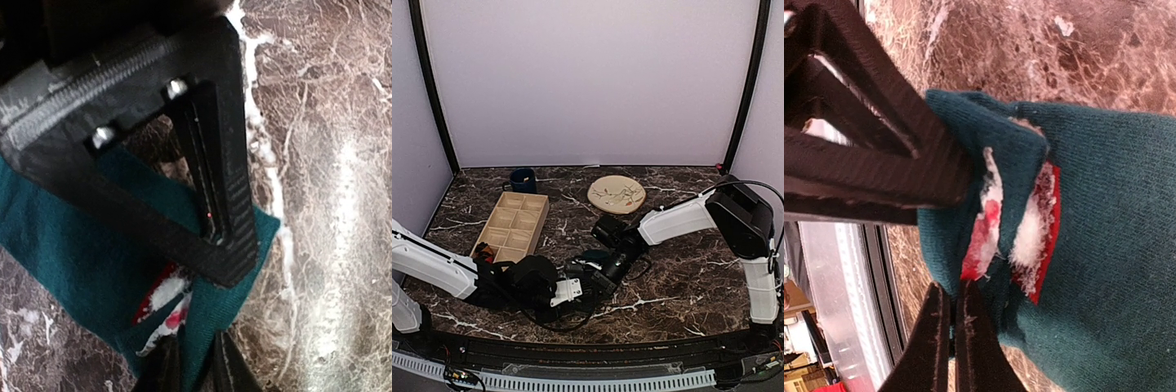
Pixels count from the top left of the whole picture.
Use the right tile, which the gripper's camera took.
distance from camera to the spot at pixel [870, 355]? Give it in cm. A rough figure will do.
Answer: 24
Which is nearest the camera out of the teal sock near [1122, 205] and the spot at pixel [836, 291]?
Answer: teal sock near [1122, 205]
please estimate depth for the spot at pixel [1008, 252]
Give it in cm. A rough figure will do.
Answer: 8
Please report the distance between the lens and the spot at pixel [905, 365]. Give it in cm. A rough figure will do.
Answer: 4
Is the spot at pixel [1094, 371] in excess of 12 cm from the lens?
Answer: no
